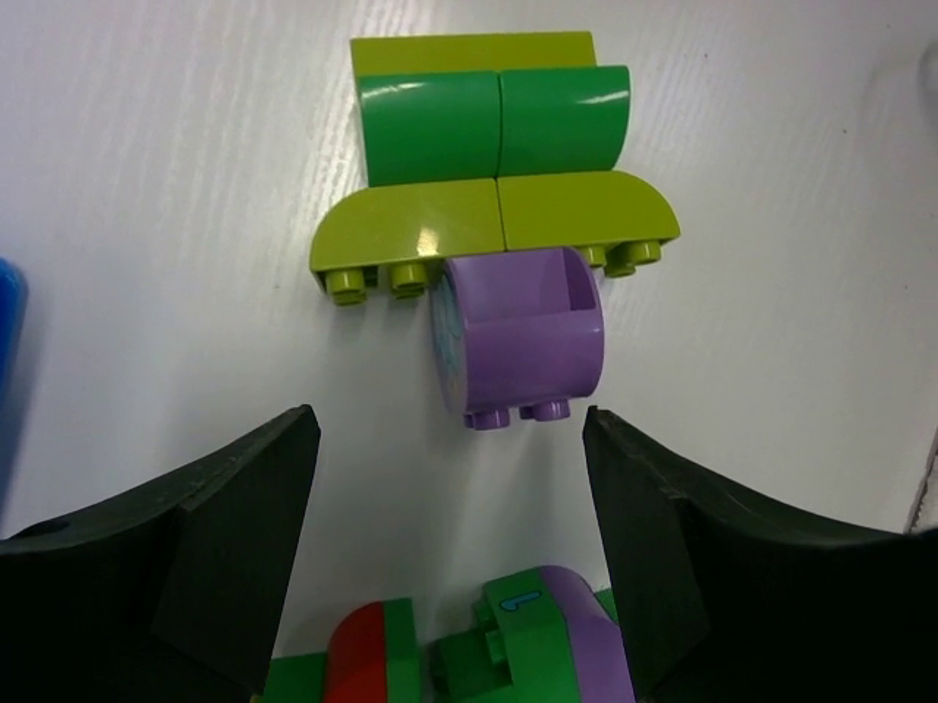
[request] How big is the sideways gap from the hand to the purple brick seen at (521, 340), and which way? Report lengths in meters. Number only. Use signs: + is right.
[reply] 0.017
